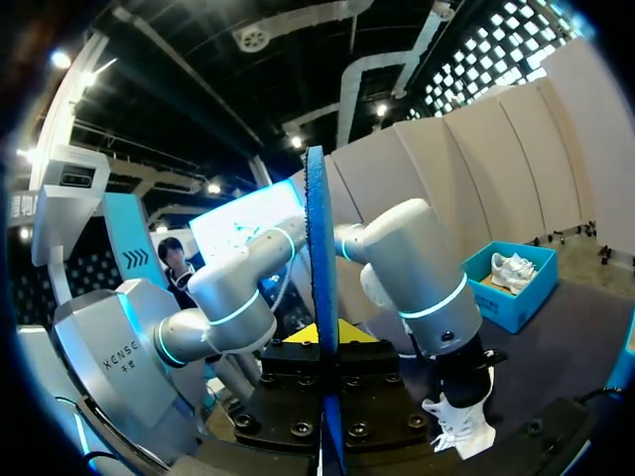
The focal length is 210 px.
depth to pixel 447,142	1.84 metres
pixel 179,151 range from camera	3.38 metres
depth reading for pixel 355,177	1.91 metres
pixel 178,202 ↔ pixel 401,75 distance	6.45 metres
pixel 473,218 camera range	1.91 metres
